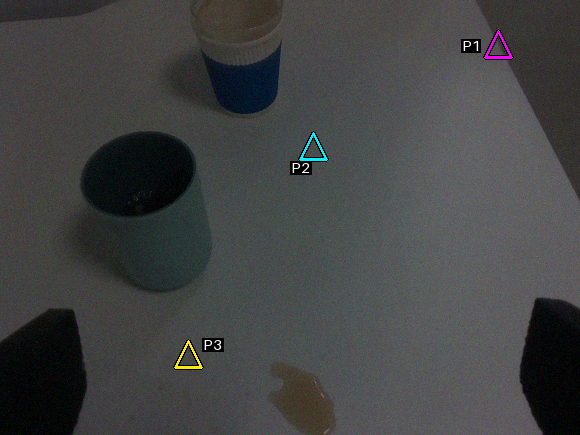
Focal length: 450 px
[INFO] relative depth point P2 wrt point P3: 137 mm
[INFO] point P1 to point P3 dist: 523 mm
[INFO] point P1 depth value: 581 mm
